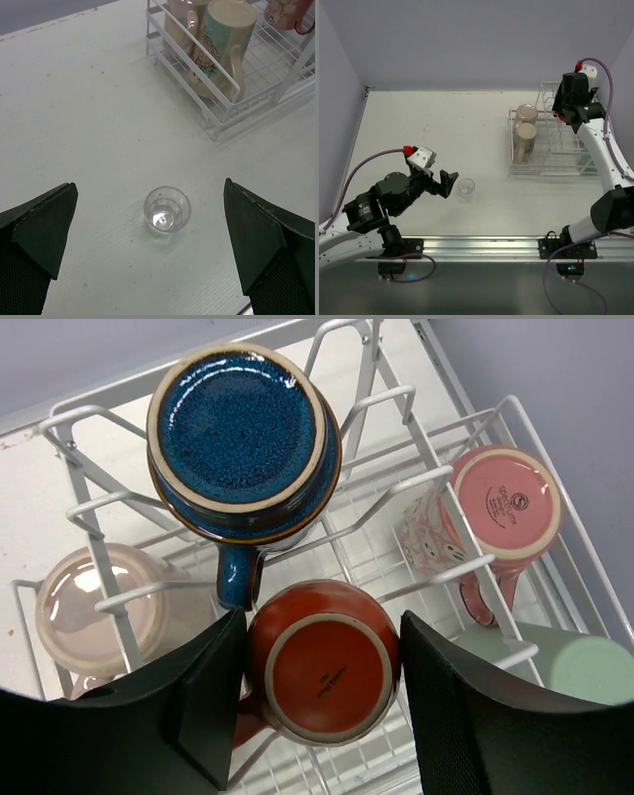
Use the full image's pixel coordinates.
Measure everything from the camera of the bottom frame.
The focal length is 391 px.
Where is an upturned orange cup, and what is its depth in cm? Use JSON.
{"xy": [324, 661], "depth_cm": 11.6}
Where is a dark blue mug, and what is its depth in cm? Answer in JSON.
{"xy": [242, 429], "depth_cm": 10.9}
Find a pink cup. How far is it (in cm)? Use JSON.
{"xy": [500, 508], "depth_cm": 26.1}
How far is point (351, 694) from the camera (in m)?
0.116
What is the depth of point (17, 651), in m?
0.385
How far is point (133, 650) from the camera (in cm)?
16.4
